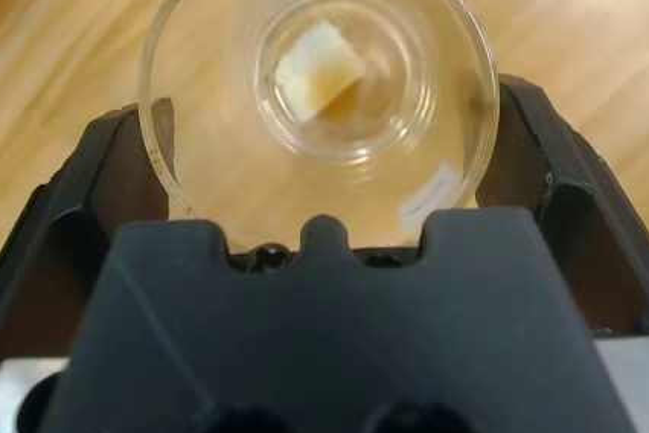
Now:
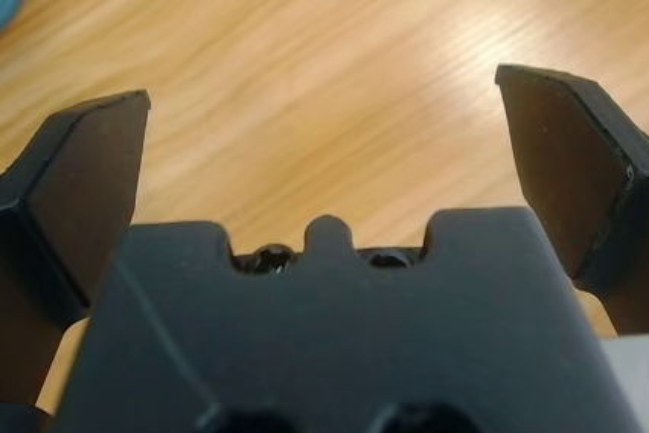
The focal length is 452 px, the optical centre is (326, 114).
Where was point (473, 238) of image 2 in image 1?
on the gripper
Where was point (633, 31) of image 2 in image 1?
out of view
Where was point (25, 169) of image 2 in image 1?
on the gripper
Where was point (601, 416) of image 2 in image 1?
on the gripper
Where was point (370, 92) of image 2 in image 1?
out of view
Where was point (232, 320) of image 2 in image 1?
on the gripper
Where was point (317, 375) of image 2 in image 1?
on the gripper
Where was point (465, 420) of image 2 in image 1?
on the gripper
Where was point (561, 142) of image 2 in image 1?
on the gripper
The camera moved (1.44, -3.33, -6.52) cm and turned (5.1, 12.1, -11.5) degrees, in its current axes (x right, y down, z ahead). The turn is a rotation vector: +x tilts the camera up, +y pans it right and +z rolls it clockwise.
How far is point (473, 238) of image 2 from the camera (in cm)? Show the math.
Match in image 1: it moves with the camera, so can't triangulate
Depth by eye ≈ 5.5 cm
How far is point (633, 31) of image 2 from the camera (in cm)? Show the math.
Match in image 1: out of view, so can't triangulate
Depth by eye ≈ 24.0 cm
